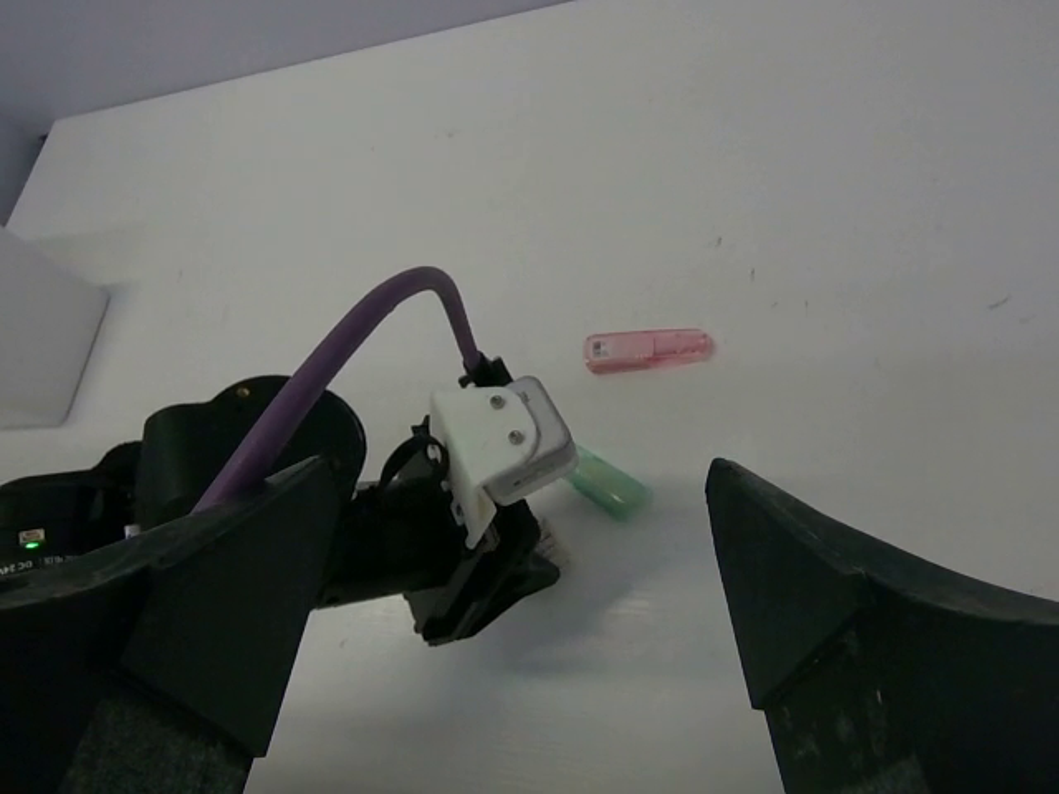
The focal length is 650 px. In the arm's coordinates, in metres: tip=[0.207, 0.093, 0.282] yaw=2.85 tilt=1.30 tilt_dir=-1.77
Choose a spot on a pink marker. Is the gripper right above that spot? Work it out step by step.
Pink marker: at (626, 351)
Spot straight below the gripper: (679, 601)
Gap right in the picture ≈ -0.022 m
Gap up in the picture ≈ 0.161 m
Picture right, in the arm's axes = (cos(yaw), sin(yaw)) = (cos(2.85), sin(2.85)) = (-0.958, 0.287)
Picture up, in the arm's axes = (-sin(yaw), cos(yaw)) = (-0.287, -0.958)
Move = gap right × picture right + gap up × picture up = -0.022 × (-0.958, 0.287) + 0.161 × (-0.287, -0.958) = (-0.025, -0.161) m
New position = tip + move = (0.207, 0.093) + (-0.025, -0.161) = (0.182, -0.068) m
Length of the move = √((-0.025)² + (-0.161)²) = 0.163 m
Lined up (within 0.02 m)? 0.163 ≥ 0.02, so no
